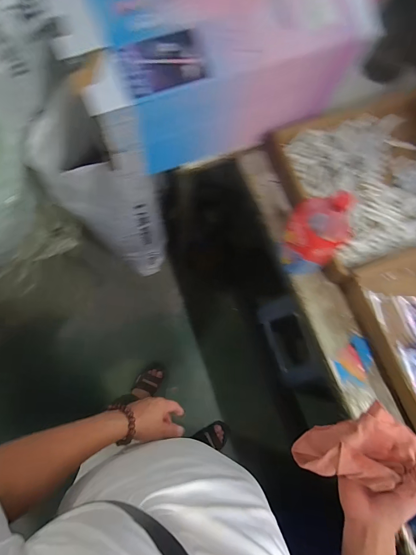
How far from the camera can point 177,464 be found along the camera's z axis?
0.348 metres

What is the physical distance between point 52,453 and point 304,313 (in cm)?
50.2

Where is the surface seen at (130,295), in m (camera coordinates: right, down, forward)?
(-0.353, 0.089, 1.427)

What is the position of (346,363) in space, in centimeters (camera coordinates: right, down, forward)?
(27.3, 17.4, 64.6)

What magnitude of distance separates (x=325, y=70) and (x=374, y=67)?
27.3cm

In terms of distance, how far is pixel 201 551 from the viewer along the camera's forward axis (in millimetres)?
235

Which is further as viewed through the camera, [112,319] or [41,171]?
[112,319]

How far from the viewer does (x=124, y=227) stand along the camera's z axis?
110.6cm

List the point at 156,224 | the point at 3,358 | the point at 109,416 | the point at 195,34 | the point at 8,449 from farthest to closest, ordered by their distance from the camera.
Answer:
the point at 3,358 → the point at 156,224 → the point at 195,34 → the point at 109,416 → the point at 8,449

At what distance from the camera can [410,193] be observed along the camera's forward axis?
746 millimetres

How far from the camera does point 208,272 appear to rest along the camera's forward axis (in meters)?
1.373

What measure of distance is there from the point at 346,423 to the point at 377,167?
1.932 ft

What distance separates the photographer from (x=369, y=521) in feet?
1.310

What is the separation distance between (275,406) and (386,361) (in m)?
0.698

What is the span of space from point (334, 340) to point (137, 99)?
21.95 inches

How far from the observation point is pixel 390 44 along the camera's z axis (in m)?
0.786

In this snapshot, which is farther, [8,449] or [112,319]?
[112,319]

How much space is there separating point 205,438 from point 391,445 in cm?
88.3

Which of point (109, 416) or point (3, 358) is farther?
point (3, 358)

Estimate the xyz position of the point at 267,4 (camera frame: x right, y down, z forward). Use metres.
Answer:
(0.096, -0.450, 0.582)

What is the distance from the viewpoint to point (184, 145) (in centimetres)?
70.5

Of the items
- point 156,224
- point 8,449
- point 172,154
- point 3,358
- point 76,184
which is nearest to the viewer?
point 8,449

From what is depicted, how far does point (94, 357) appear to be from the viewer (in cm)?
142.9
